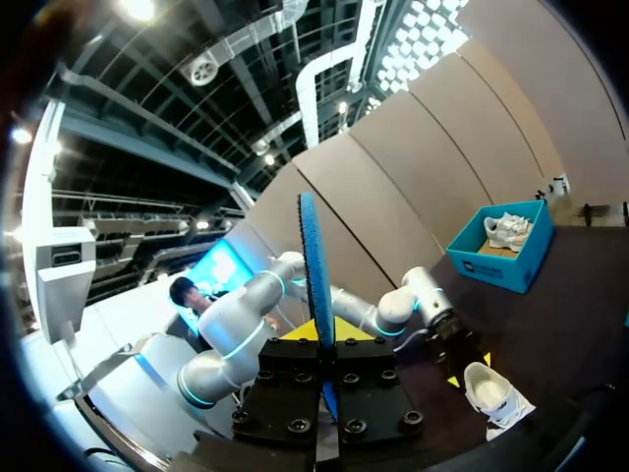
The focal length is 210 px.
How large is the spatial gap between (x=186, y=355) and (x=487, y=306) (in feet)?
10.21

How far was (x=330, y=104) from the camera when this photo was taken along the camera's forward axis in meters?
5.35

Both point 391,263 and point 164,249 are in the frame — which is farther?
point 164,249

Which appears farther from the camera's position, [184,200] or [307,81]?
[184,200]

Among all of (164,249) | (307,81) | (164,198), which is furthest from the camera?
(164,249)

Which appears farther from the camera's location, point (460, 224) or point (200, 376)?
point (460, 224)

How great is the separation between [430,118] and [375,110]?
561 mm

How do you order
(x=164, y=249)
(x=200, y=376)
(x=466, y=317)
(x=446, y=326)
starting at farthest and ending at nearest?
(x=164, y=249) > (x=466, y=317) > (x=446, y=326) > (x=200, y=376)

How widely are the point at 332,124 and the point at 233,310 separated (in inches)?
276.23

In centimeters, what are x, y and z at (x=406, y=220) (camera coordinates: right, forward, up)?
(76.2, 190.9, 20.8)

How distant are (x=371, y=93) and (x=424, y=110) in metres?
4.57

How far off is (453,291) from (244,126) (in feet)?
19.59

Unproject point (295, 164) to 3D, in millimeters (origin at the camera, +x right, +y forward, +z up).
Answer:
(-275, 1633, 648)

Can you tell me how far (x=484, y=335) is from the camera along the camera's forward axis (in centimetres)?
43.1

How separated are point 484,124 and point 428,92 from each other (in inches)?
24.80

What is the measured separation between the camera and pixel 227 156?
5.37m

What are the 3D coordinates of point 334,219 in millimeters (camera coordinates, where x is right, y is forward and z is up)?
(54, 1709, 185)

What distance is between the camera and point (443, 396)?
0.36 metres

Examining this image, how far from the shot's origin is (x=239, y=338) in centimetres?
33.4

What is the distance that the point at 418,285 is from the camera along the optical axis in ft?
1.83

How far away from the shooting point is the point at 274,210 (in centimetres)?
186.7

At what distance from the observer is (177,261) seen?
520.4cm

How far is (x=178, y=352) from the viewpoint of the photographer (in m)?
1.90
